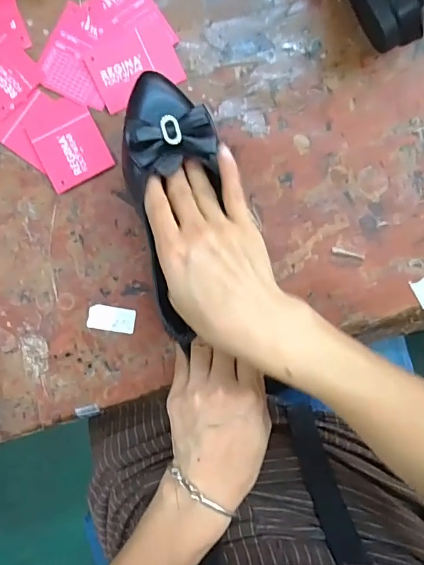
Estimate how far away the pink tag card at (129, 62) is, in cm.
37.7
